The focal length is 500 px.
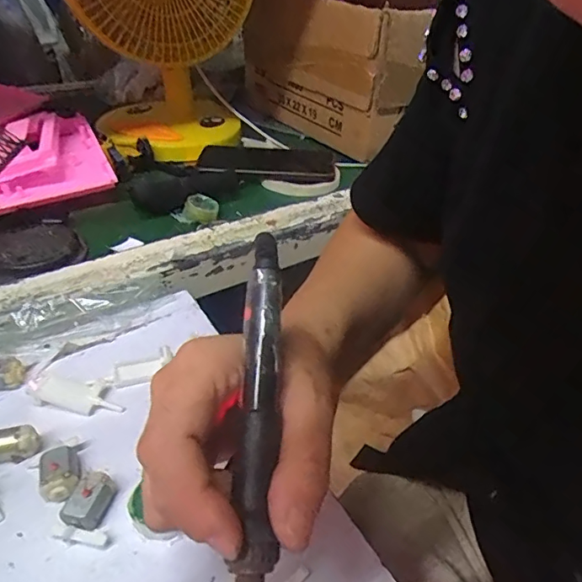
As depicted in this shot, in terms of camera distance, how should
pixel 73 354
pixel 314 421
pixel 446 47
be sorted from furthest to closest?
1. pixel 73 354
2. pixel 446 47
3. pixel 314 421

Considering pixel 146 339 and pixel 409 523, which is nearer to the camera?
pixel 409 523

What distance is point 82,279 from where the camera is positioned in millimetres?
430

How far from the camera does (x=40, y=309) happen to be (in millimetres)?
402

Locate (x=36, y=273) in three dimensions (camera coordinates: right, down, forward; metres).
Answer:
(-0.217, -0.016, 0.444)

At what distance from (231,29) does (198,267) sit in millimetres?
331

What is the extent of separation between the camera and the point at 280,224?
0.506 m

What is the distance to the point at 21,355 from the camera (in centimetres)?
37.8

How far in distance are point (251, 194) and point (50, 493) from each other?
1.257 ft

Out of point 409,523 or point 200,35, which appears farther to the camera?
point 200,35

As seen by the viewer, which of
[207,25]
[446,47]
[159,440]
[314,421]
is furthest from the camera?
[207,25]

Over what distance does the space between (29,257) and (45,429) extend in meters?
0.189

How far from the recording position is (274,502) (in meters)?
0.175

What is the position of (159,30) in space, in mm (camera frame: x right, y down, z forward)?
(-153, -306, 587)

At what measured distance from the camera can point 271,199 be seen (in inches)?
23.21

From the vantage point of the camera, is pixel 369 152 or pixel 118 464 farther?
pixel 369 152

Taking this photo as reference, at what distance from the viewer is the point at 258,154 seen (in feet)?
2.218

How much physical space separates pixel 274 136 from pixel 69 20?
1.142 metres

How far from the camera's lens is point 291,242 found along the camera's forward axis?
1.678 feet

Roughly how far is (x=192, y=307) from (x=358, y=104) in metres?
0.349

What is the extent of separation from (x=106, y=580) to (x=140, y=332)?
182 mm

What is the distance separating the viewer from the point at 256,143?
2.251 feet

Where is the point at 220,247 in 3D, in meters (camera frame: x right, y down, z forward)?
(-0.066, -0.042, 0.475)
